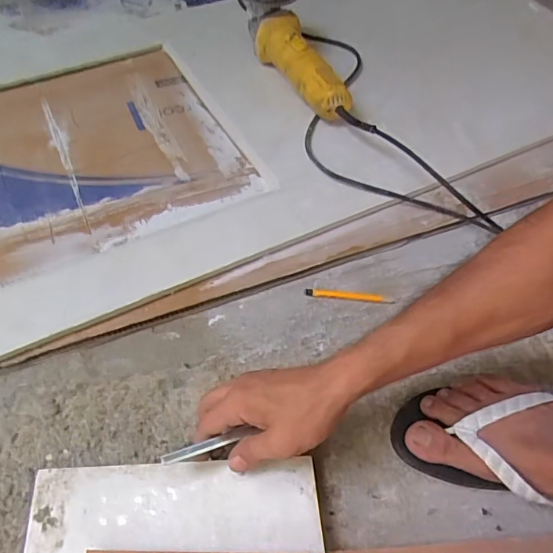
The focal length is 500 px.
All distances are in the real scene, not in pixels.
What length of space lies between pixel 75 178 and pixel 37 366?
272 mm

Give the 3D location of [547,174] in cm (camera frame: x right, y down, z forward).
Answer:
(38.9, -14.6, 77.1)

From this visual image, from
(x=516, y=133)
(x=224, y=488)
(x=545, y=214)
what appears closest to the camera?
(x=545, y=214)

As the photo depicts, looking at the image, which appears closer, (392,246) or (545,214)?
(545,214)

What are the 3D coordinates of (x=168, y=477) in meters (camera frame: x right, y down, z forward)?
(-0.099, 0.184, 0.443)

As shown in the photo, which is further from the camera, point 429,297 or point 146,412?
point 146,412

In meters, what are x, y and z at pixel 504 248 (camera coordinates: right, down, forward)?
(0.169, -0.020, 0.393)

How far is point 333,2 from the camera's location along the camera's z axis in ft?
3.29

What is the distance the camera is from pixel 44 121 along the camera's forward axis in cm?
72.4

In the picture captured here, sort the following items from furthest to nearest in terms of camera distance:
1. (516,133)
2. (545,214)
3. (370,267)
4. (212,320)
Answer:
(516,133) → (370,267) → (212,320) → (545,214)

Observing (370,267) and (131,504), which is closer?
(131,504)

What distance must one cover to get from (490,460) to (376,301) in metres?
0.22

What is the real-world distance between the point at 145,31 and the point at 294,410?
0.78m

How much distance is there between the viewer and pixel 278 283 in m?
0.62

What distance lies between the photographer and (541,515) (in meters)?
0.48

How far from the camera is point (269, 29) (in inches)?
31.23

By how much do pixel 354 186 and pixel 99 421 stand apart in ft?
1.43

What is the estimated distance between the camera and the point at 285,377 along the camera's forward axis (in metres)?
0.42

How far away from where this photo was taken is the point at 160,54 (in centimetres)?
85.2

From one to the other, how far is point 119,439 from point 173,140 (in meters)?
0.44

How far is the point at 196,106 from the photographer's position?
2.555 ft

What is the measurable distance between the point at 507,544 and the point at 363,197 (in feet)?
1.39

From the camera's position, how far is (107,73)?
0.81 meters
